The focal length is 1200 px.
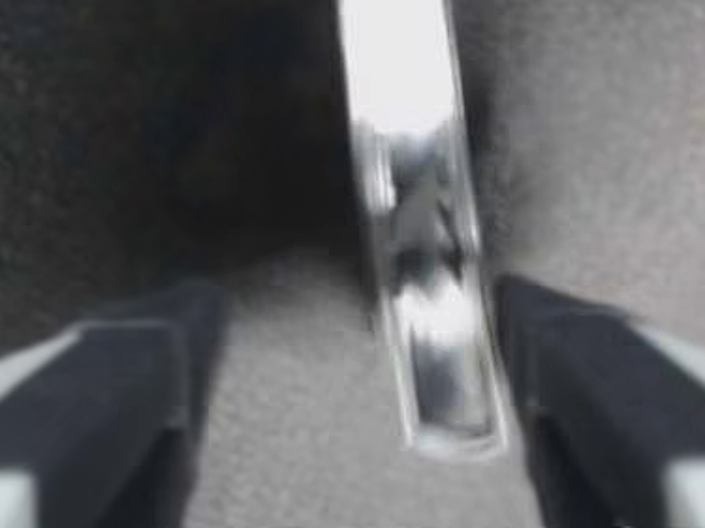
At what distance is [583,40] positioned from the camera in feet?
0.548

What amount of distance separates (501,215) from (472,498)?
0.157 feet

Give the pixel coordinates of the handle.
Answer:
(414, 237)

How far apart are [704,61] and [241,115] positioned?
0.066 meters

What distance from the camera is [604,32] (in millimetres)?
167

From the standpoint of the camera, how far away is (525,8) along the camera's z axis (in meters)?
0.165

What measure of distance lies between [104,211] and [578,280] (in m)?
0.070

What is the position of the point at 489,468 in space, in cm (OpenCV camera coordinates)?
(2.2, 3.2, 19.0)

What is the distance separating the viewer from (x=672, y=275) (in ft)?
0.592

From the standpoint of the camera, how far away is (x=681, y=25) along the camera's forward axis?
168mm

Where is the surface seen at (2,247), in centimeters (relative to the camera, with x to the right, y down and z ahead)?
(-4.9, -0.2, 17.0)

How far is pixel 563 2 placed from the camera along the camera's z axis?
165 millimetres

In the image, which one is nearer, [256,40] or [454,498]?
[256,40]

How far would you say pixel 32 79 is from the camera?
0.162 m

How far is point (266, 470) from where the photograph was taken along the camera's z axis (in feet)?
0.611

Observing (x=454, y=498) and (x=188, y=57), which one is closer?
(x=188, y=57)

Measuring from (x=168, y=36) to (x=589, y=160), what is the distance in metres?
0.062
